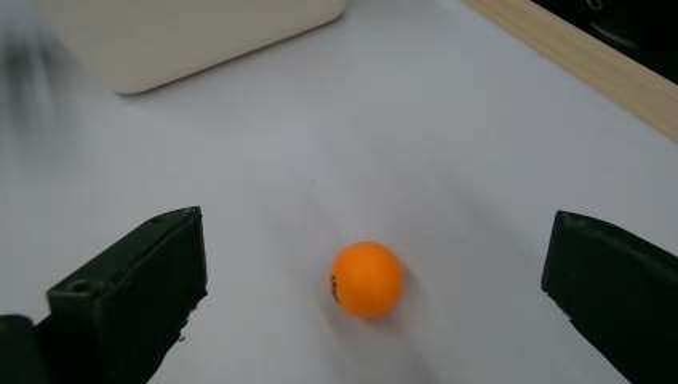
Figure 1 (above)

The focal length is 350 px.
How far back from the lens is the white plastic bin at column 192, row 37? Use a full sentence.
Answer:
Along the camera's viewing axis, the white plastic bin at column 192, row 37 is 10.8 in out.
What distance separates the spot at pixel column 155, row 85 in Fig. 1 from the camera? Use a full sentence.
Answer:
The z-distance from the camera to the spot at pixel column 155, row 85 in Fig. 1 is 11.5 in.
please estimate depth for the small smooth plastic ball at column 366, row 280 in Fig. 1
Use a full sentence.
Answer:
The range from the camera to the small smooth plastic ball at column 366, row 280 in Fig. 1 is 6.7 in.
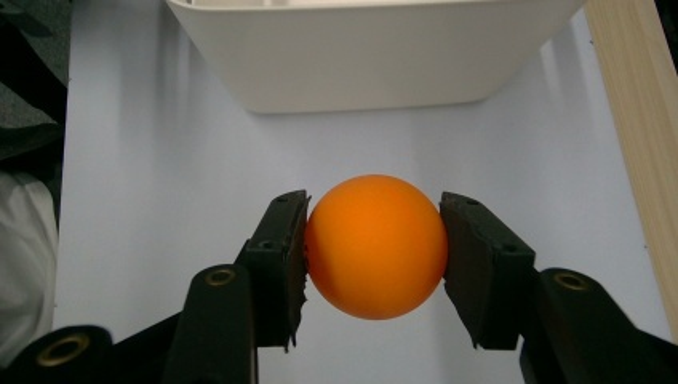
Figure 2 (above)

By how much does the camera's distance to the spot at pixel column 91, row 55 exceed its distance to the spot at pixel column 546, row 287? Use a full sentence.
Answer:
Depth-wise, the spot at pixel column 91, row 55 exceeds the spot at pixel column 546, row 287 by 10.4 in.
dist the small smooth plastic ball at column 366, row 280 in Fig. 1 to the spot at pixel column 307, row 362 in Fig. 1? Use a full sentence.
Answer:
The Euclidean distance from the small smooth plastic ball at column 366, row 280 in Fig. 1 to the spot at pixel column 307, row 362 in Fig. 1 measures 2.3 in.
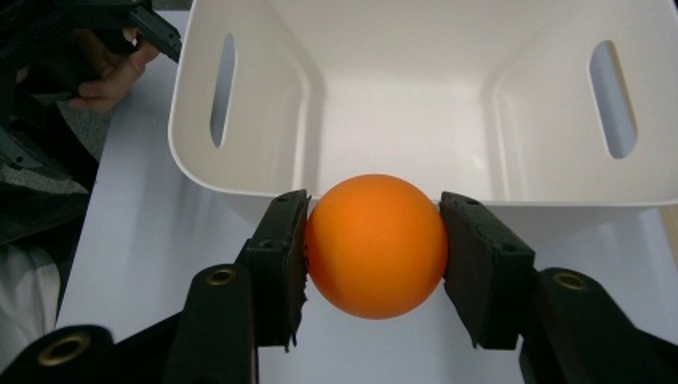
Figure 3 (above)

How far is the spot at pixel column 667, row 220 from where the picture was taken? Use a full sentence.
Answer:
The spot at pixel column 667, row 220 appears at a camera distance of 12.0 in.
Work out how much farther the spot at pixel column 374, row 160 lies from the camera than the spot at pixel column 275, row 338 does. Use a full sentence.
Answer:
How much farther the spot at pixel column 374, row 160 is than the spot at pixel column 275, row 338 from the camera: 9.8 in.
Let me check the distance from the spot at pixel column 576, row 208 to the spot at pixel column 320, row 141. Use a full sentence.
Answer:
The real-world distance between the spot at pixel column 576, row 208 and the spot at pixel column 320, row 141 is approximately 8.7 in.
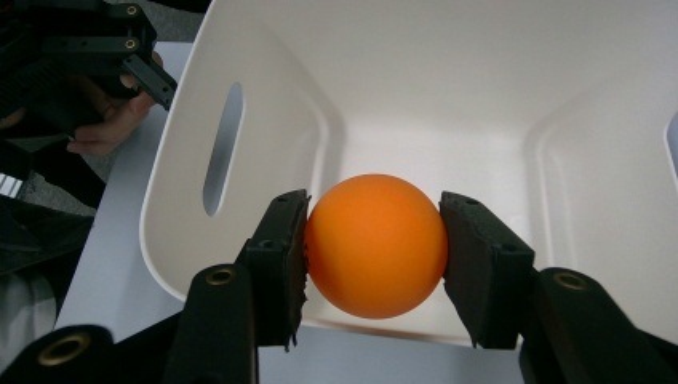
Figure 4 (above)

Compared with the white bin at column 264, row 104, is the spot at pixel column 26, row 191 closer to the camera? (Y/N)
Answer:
N
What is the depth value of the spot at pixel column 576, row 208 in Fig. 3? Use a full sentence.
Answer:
Judging by eye, the spot at pixel column 576, row 208 in Fig. 3 is 6.1 in from the camera.
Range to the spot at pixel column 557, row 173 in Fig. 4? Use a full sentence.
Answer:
The z-distance from the camera to the spot at pixel column 557, row 173 in Fig. 4 is 11.0 in.
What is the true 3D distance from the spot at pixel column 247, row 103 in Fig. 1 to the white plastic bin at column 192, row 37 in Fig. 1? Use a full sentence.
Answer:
Between the spot at pixel column 247, row 103 in Fig. 1 and the white plastic bin at column 192, row 37 in Fig. 1, the distance is 2.5 in.
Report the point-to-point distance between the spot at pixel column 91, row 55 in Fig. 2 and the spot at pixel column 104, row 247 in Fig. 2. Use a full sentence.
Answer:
As the crow flies, the spot at pixel column 91, row 55 in Fig. 2 to the spot at pixel column 104, row 247 in Fig. 2 is 7.2 in.
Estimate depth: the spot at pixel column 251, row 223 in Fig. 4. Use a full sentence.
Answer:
Relative to the camera, the spot at pixel column 251, row 223 in Fig. 4 sits at a depth of 9.1 in.
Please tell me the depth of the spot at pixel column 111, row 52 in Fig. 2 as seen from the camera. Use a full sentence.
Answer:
The spot at pixel column 111, row 52 in Fig. 2 sits 12.9 in from the camera.
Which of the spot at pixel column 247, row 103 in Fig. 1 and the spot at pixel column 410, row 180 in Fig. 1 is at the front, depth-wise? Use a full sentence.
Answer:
When the spot at pixel column 247, row 103 in Fig. 1 and the spot at pixel column 410, row 180 in Fig. 1 are compared by distance to the camera, the closer is the spot at pixel column 410, row 180 in Fig. 1.
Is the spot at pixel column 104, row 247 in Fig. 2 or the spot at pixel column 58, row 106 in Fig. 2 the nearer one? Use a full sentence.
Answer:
Between the spot at pixel column 104, row 247 in Fig. 2 and the spot at pixel column 58, row 106 in Fig. 2, the one more in the foreground is the spot at pixel column 104, row 247 in Fig. 2.
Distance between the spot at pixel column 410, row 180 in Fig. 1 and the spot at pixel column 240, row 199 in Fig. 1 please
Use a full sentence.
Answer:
The distance separating the spot at pixel column 410, row 180 in Fig. 1 and the spot at pixel column 240, row 199 in Fig. 1 is roughly 4.7 in.
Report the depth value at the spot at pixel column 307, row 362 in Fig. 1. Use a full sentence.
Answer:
The spot at pixel column 307, row 362 in Fig. 1 sits 7.3 in from the camera.
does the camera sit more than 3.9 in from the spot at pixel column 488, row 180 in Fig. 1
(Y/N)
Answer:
Y
